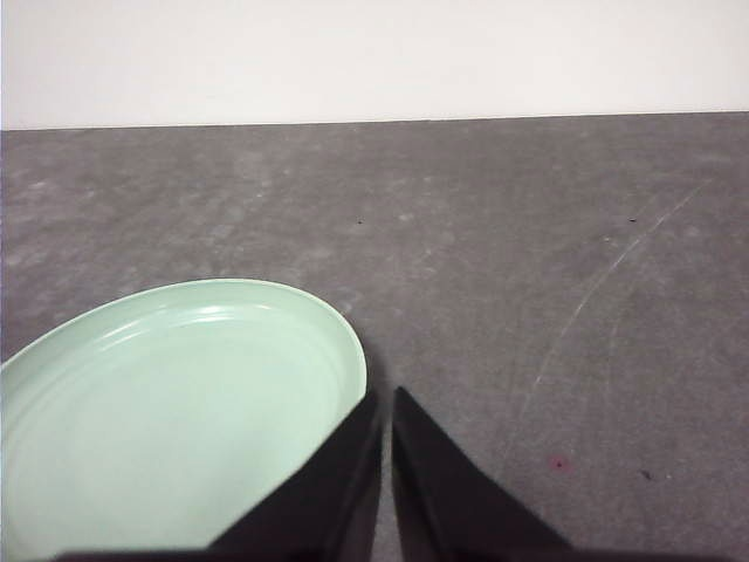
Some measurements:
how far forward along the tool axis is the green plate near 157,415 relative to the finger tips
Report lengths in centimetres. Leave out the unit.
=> 13.4
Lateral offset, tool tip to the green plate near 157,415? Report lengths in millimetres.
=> 122 to the left
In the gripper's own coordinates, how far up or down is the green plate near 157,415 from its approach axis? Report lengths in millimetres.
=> 98 down
